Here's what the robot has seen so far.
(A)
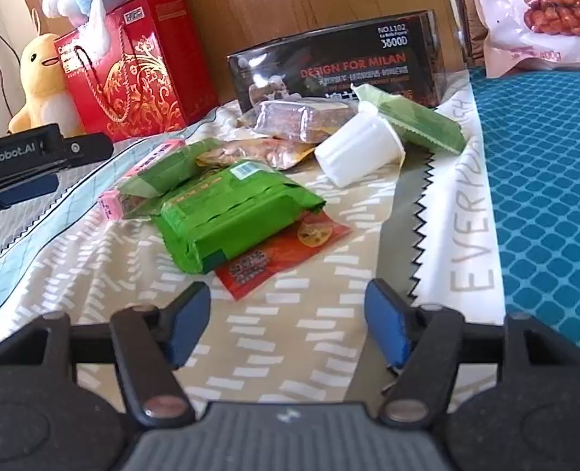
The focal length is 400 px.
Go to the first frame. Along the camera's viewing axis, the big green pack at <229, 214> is 0.198 metres out.
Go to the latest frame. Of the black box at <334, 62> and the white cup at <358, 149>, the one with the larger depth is the black box.
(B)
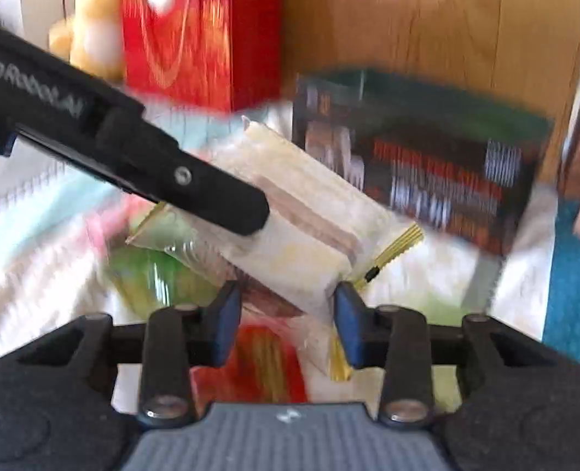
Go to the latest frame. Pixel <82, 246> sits 0.260 metres from the camera.
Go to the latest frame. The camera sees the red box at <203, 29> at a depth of 0.411 metres.
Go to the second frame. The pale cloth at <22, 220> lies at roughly 0.280 metres from the camera.
